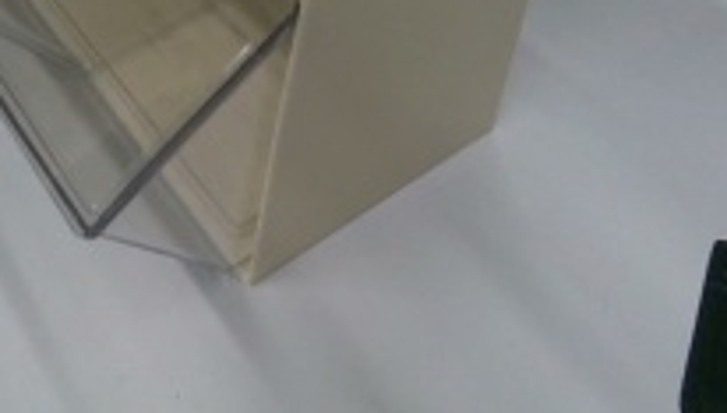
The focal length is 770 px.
Query: How far does point (435,54) lie from the point of view of this shot, in millimetres? Roughly is fine. Say it as you would aloud.
Result: two hundred seventy-four millimetres
Query: Work out how far point (397,181) is from the camera's viewpoint. Report lengths in millimetres. Roughly is fine. Say it as you would aloud.
Result: three hundred twenty millimetres
Query: Estimate how far from the lens point (199,181) is. Report lengths in millimetres. Roughly is fine. Say it as you would aloud.
Result: three hundred nineteen millimetres
Query: Point (382,15) and point (425,104): which of them is farther from the lens?
Result: point (425,104)
Query: How long would a straight line from point (26,358) to point (206,217) be, in millimetres? Roughly is fine. Say it as you would aloud.
Result: ninety millimetres
Query: Give me the range from the camera to point (206,217). Report lengths in millimetres. Roughly is fine. Say it as you would aloud.
Result: three hundred ten millimetres
Query: Could you work out the distance between point (425,104) and point (199,181), in millimetres? Roughly is fine. Say it as you would aloud.
Result: ninety-nine millimetres
Query: Depth to point (26,358), please. Report lengths in millimetres. Roughly is fine. Say it as you would aloud.
Result: two hundred eighty-one millimetres
